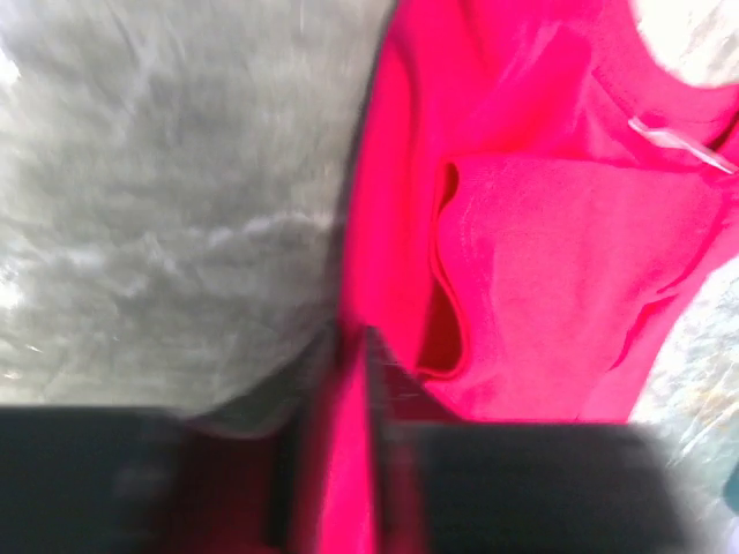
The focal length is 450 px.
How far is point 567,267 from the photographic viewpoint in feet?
0.723

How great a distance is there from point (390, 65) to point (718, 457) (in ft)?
1.885

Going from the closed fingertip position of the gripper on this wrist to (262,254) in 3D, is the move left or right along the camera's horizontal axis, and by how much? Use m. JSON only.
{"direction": "left", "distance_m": 0.028}

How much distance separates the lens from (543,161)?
0.609 feet

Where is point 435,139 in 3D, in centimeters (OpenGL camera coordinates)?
(2.3, 4.8, -15.4)

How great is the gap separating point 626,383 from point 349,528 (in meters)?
0.210

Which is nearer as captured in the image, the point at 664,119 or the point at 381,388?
the point at 381,388

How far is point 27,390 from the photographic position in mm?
127

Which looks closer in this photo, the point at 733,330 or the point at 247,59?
the point at 247,59

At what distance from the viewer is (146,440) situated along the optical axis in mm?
33

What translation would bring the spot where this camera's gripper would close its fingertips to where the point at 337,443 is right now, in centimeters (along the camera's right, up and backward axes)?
(-0.6, -4.5, -2.4)

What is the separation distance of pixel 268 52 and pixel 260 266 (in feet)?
0.208

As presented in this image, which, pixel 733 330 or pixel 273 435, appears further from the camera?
pixel 733 330

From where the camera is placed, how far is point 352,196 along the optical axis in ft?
0.502

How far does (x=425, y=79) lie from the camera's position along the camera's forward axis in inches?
5.68

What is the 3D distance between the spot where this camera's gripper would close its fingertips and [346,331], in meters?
0.011

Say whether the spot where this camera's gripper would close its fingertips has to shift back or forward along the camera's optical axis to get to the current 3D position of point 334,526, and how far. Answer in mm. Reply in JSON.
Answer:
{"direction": "forward", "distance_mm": 39}

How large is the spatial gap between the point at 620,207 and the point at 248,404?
8.46 inches

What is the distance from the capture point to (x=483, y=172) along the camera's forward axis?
173 mm

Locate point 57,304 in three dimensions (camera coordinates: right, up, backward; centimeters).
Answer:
(-8.5, -0.7, -12.3)

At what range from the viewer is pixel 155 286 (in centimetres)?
13.4

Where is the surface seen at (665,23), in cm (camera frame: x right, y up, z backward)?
(13.3, 11.4, -19.9)

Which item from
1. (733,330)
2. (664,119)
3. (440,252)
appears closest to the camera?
(440,252)

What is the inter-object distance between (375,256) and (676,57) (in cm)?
18.1

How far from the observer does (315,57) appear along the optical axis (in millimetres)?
132

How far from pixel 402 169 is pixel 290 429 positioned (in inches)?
4.07

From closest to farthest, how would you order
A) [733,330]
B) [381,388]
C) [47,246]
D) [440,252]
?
[381,388]
[47,246]
[440,252]
[733,330]
